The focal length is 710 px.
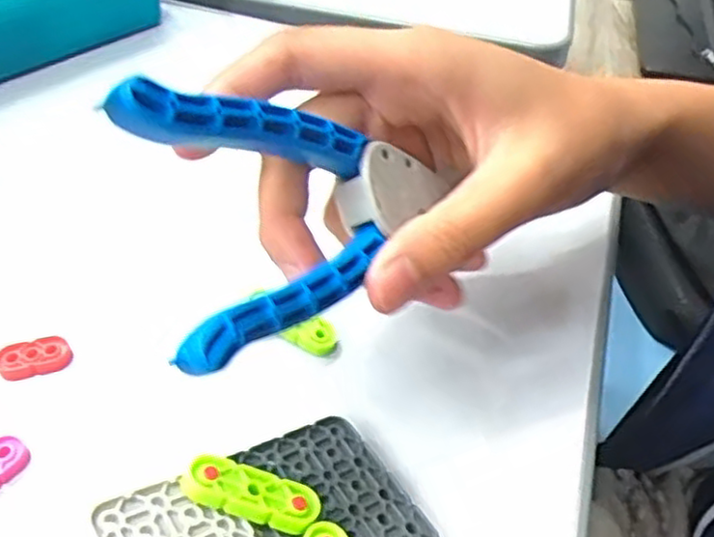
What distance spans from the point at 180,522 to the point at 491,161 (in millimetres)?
134

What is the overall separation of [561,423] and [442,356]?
0.157 feet

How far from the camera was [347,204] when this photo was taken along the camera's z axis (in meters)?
0.217

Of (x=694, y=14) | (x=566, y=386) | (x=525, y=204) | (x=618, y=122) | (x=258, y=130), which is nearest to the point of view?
(x=258, y=130)

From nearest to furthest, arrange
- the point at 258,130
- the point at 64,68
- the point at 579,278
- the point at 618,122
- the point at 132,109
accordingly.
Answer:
the point at 132,109, the point at 258,130, the point at 618,122, the point at 579,278, the point at 64,68

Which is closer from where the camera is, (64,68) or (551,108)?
(551,108)

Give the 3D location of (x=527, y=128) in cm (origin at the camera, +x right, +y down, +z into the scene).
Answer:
(5.2, -4.2, 21.5)

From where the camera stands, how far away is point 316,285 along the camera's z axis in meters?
0.189

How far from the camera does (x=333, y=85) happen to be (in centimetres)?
21.6

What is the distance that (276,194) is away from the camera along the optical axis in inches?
8.27

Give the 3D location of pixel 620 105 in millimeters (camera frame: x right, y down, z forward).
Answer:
(90, -55, 241)

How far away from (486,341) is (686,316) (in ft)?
1.282

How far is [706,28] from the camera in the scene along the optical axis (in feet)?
5.419

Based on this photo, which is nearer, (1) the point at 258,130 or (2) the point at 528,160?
(1) the point at 258,130

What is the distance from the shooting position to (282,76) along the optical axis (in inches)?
8.23

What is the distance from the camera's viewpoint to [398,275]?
20.2cm

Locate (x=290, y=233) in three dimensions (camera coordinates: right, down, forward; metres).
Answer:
(-0.019, -0.010, 0.207)

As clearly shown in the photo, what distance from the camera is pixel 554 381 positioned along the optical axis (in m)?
0.261

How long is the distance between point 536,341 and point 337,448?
9.3 centimetres

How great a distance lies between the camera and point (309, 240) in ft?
0.682

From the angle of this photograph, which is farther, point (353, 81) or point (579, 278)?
point (579, 278)

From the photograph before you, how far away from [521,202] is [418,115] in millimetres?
44

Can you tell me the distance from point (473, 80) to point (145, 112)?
0.098 meters
